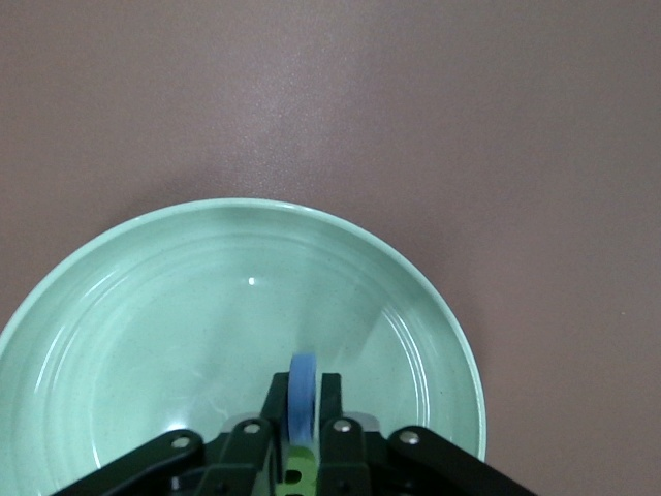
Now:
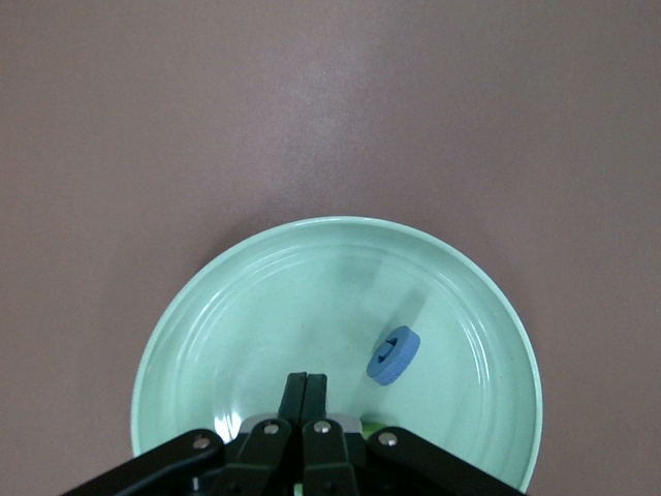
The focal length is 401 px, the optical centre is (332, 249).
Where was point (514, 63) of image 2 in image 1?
[464, 23]
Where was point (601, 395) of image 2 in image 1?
[556, 410]
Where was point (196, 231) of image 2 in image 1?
[75, 217]
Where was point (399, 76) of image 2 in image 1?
[326, 33]
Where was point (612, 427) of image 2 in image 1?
[567, 446]
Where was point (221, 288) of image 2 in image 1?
[100, 287]
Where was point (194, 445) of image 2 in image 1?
on the gripper
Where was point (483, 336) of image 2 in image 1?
[422, 345]
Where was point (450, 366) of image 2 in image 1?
[384, 379]
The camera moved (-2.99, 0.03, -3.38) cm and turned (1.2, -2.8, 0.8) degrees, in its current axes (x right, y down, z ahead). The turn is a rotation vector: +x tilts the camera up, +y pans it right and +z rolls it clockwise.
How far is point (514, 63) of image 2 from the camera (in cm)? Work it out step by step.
Match in image 1: (464, 23)
Lens distortion: small
Corrected for the turn = (464, 23) rotated by (-1.2, 2.8, -0.8) degrees = (481, 28)
Shift in y = 28 - 63 = -35 px
Pixels from centre = 28 - 249 = -221 px
Depth = (focal length * move down - pixels from centre * move ahead) / shift = (401 * 0.03 - (-221) * (-3.38)) / (-35) = (12.03 - 746.98) / (-35) = -734.95 / (-35) = 21.0 cm
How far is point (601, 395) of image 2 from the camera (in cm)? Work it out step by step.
Match in image 1: (556, 410)
Lens distortion: small
Corrected for the turn = (556, 410) rotated by (-1.2, 2.8, -0.8) degrees = (587, 421)
Shift in y = 421 - 395 = 26 px
Pixels from centre = 421 - 249 = 172 px
Depth = (focal length * move down - pixels from centre * move ahead) / shift = (401 * 0.03 - 172 * (-3.38)) / 26 = (12.03 - (-581.36)) / 26 = 593.39 / 26 = 22.8 cm
